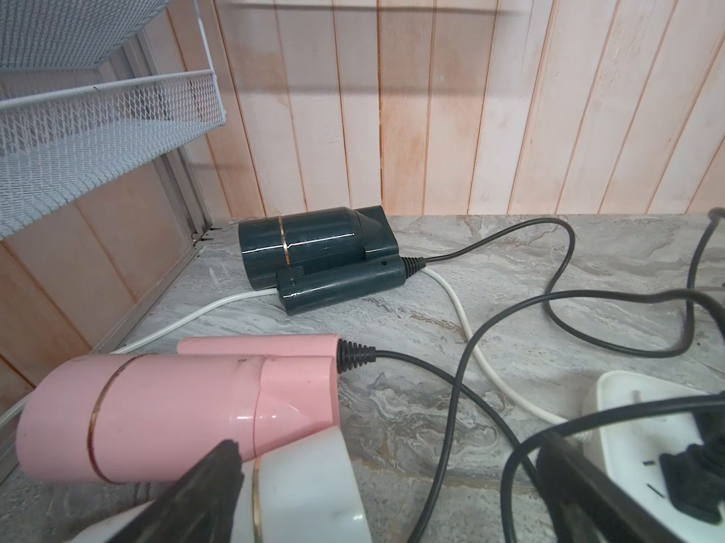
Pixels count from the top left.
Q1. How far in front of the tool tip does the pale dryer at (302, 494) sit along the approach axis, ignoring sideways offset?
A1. 0.8 centimetres.

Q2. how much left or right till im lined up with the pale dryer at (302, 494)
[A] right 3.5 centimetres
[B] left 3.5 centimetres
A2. B

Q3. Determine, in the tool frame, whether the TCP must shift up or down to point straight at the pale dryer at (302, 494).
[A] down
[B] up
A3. A

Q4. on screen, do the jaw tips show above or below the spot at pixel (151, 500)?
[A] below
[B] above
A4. B

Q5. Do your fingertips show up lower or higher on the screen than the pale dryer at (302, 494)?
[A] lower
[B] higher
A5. B

